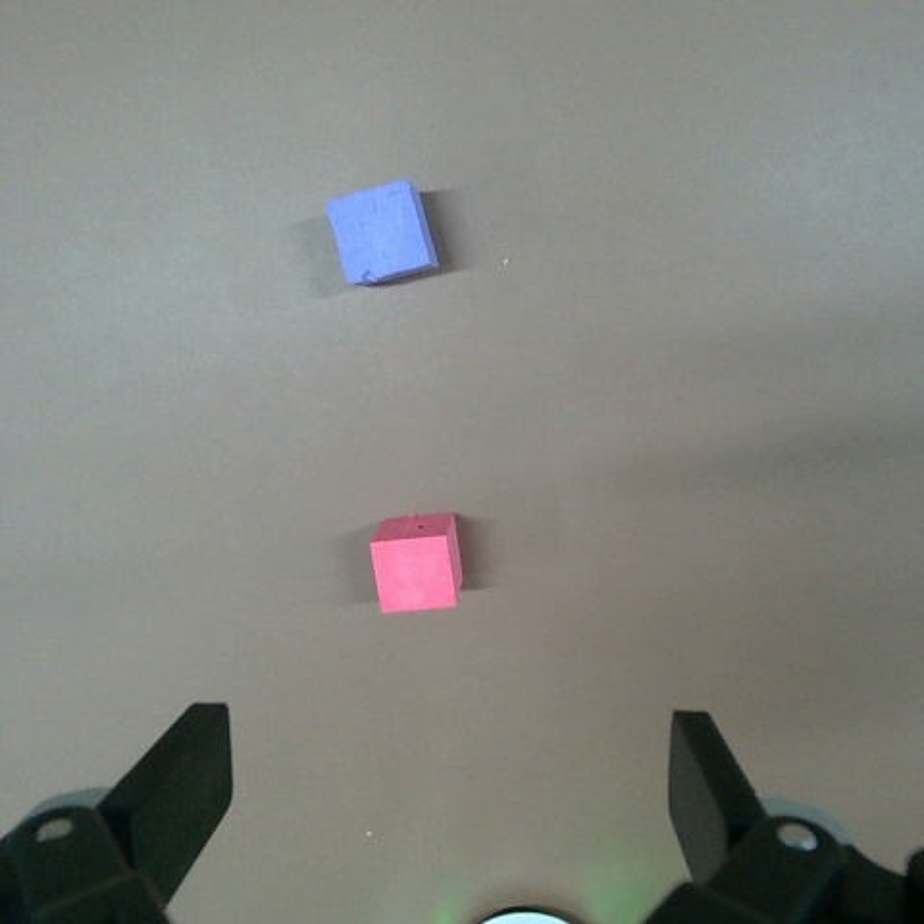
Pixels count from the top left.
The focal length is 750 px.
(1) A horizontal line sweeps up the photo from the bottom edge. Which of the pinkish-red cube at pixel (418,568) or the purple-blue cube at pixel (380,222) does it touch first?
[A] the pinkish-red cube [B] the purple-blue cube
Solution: [A]
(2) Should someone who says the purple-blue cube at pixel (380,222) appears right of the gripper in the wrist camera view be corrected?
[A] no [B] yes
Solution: [B]
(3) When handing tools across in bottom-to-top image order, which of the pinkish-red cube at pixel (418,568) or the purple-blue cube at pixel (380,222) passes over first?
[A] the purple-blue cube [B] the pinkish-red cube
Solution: [B]
